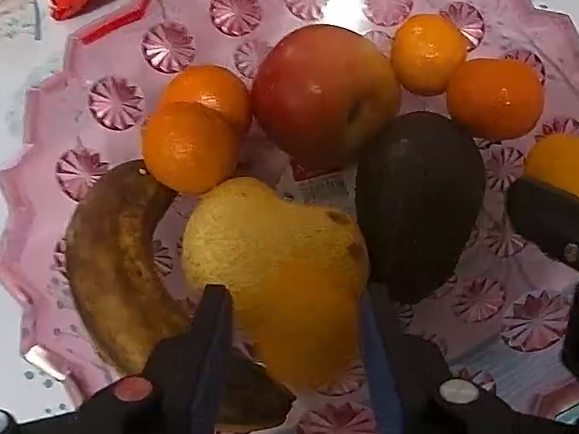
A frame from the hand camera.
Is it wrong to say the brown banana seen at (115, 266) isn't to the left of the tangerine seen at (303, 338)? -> Yes.
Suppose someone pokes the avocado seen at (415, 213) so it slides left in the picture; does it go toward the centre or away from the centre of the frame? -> Toward the centre.
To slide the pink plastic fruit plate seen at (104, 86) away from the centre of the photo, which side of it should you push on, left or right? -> Right.
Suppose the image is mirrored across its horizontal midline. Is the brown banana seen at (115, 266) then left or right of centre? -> Left.
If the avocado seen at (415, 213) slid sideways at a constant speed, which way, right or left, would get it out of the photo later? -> Left.
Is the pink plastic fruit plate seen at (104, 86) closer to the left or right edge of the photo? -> Left.
